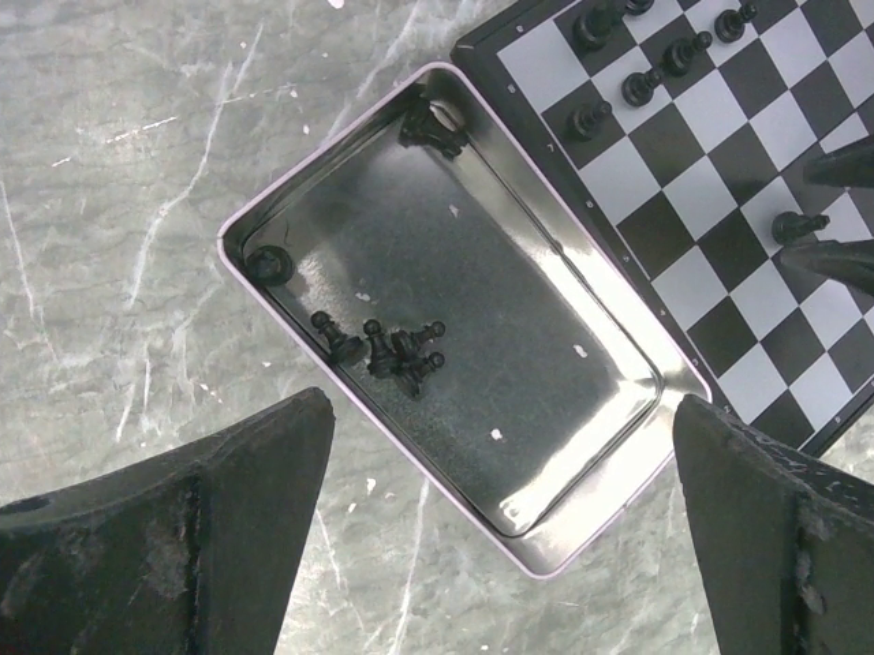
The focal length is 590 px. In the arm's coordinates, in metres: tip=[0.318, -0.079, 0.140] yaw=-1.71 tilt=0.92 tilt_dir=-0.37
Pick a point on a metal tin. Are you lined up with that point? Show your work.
Metal tin: at (426, 238)
Going straight down, the gripper lands at: (431, 368)
Gap right in the image ≈ -0.002 m
Gap up in the image ≈ 0.060 m
Image right, in the arm's axes = (cos(yaw), sin(yaw)) = (cos(-1.71), sin(-1.71)) = (-0.139, -0.990)
Image up, in the arm's axes = (-sin(yaw), cos(yaw)) = (0.990, -0.139)
Move = gap right × image right + gap up × image up = -0.002 × (-0.139, -0.990) + 0.060 × (0.990, -0.139) = (0.060, -0.006) m
New position = tip + move = (0.318, -0.079) + (0.060, -0.006) = (0.378, -0.085) m
Distance to move = √(0.060² + (-0.006)²) = 0.060 m
Lined up (within 0.02 m)? 0.060 ≥ 0.02, so no
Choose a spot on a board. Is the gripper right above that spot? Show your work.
Board: at (676, 184)
Going straight down, the gripper lands at: (431, 368)
Gap right in the image ≈ 0.120 m
Gap up in the image ≈ 0.090 m
Image right, in the arm's axes = (cos(yaw), sin(yaw)) = (cos(-1.71), sin(-1.71)) = (-0.139, -0.990)
Image up, in the arm's axes = (-sin(yaw), cos(yaw)) = (0.990, -0.139)
Move = gap right × image right + gap up × image up = 0.120 × (-0.139, -0.990) + 0.090 × (0.990, -0.139) = (0.072, -0.131) m
New position = tip + move = (0.318, -0.079) + (0.072, -0.131) = (0.390, -0.210) m
Distance to move = √(0.072² + (-0.131)²) = 0.149 m
Lined up (within 0.02 m)? 0.149 ≥ 0.02, so no
